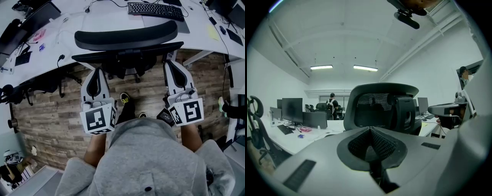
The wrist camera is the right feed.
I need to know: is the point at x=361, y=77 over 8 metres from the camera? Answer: No
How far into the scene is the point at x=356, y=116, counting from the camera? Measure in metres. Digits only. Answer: 0.19
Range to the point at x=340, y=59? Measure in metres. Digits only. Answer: 2.51
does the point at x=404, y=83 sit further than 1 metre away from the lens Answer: Yes
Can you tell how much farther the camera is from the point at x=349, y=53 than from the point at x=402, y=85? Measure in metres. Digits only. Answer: 2.14
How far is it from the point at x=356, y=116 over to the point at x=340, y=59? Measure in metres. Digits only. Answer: 3.48
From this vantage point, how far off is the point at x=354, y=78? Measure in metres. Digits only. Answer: 3.80
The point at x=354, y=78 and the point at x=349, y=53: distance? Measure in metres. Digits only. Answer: 1.72
